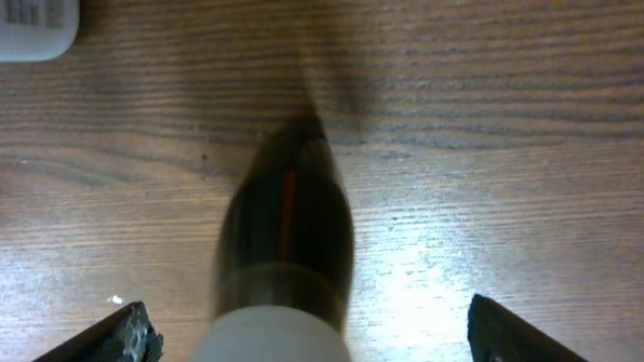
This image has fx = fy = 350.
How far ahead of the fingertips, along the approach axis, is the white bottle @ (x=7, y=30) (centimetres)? 3.1 centimeters.
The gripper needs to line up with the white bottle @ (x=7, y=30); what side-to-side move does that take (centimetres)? 7.8 centimeters to the left.
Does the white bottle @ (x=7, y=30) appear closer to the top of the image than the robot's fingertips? Yes.
